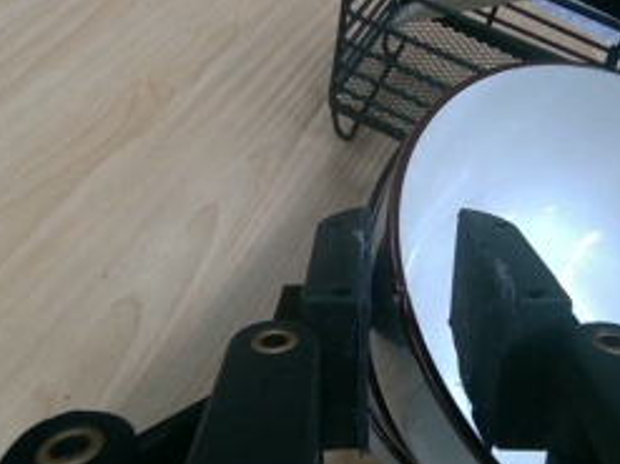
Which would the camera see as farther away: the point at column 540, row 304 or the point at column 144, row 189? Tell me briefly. The point at column 144, row 189, by depth.
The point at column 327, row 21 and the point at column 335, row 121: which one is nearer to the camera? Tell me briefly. That's the point at column 335, row 121.
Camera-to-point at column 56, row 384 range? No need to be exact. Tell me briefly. Roughly 197 millimeters from the viewpoint.
